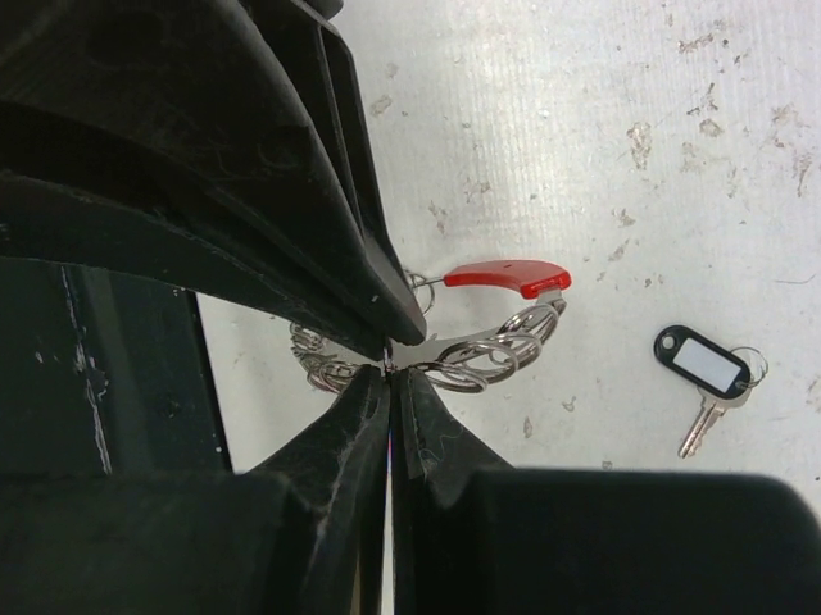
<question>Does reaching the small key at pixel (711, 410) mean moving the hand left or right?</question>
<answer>Right.</answer>
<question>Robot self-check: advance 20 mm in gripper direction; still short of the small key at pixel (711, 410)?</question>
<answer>Yes.</answer>
